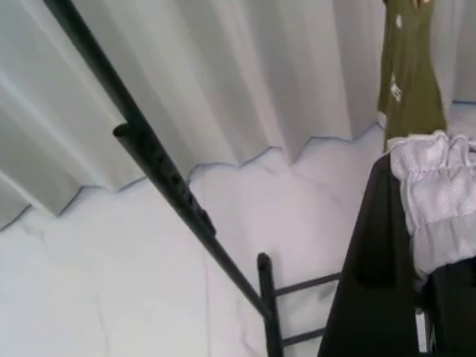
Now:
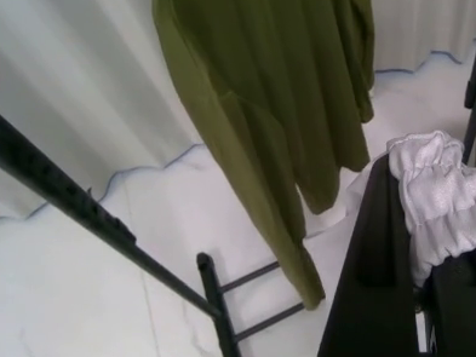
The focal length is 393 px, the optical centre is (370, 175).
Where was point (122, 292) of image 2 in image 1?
[187, 277]
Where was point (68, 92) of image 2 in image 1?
[174, 87]
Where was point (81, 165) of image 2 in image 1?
[172, 153]
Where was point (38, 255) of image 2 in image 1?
[121, 229]
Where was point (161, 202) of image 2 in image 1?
[233, 199]
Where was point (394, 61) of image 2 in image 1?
[473, 94]
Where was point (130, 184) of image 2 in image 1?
[208, 178]
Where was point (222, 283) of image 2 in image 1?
[277, 287]
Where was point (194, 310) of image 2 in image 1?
[249, 308]
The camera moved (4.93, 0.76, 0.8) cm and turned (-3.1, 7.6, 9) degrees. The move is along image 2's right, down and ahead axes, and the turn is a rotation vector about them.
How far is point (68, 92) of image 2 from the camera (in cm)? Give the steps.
In image 1: (174, 87)
Lens distortion: too large to triangulate
Estimated depth ≈ 102.9 cm
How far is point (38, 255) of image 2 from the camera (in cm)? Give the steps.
In image 1: (121, 229)
Lens distortion: too large to triangulate
Estimated depth ≈ 114.8 cm
